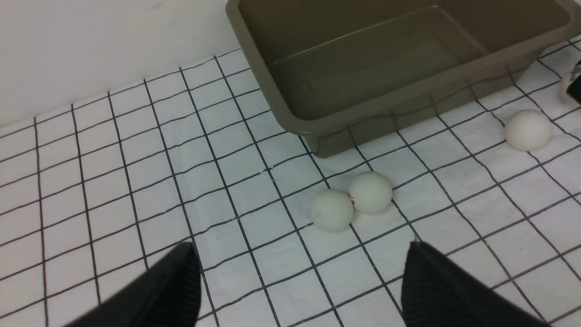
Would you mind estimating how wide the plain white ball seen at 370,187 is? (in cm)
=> Roughly 3.8 cm
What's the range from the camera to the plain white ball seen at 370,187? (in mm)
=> Roughly 367 mm
